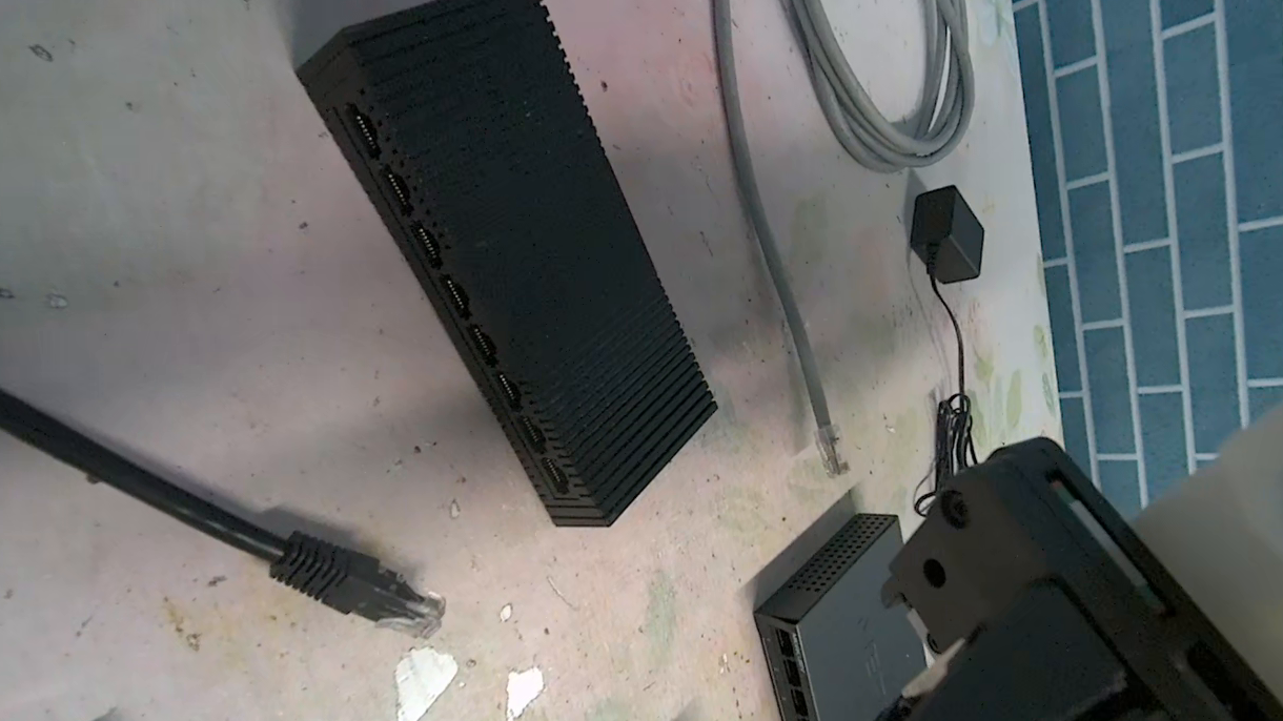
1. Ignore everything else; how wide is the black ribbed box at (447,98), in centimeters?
Approximately 6.8 centimeters.
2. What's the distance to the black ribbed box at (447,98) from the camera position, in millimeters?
Roughly 184 millimeters.
